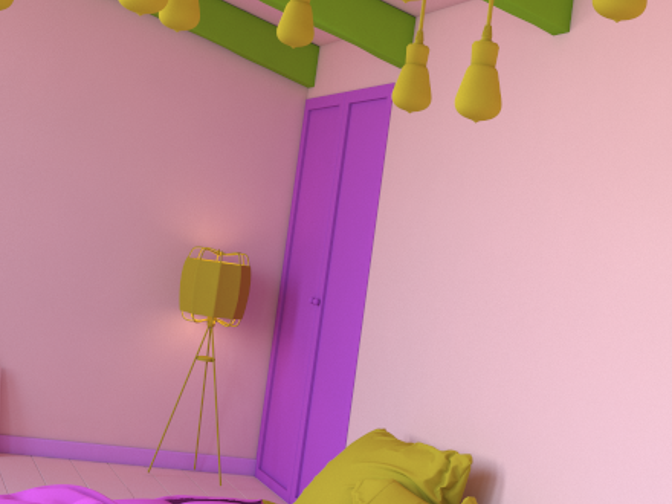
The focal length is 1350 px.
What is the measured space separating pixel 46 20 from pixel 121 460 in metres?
2.92

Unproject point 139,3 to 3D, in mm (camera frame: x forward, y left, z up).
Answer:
(2562, 377, 477)

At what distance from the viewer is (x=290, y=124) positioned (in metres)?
9.23

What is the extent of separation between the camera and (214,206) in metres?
9.08

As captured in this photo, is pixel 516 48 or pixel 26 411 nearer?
pixel 516 48

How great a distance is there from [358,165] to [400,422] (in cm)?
180

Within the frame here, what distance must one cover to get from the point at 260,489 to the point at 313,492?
2.64 metres

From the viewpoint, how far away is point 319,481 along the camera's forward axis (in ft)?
20.6

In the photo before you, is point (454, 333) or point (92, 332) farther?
point (92, 332)

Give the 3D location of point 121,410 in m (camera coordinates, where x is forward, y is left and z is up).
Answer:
(8.96, 1.41, -1.04)

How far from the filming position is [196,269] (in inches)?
339

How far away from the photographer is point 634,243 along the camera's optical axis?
509 centimetres

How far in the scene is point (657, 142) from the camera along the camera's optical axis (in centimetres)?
501

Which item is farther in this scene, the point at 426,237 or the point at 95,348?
the point at 95,348

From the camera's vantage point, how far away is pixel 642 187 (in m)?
5.08

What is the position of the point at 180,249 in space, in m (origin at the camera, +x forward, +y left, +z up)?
(9.03, 1.04, 0.02)

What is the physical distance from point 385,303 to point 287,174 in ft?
6.91

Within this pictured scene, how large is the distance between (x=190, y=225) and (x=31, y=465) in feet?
6.08

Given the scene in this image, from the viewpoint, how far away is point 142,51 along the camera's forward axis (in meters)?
8.87

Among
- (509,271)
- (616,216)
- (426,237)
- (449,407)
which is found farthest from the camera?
(426,237)

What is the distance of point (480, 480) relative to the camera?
606 cm

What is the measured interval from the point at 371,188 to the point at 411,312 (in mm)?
1086

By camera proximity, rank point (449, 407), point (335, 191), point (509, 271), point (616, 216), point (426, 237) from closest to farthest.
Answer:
point (616, 216) < point (509, 271) < point (449, 407) < point (426, 237) < point (335, 191)
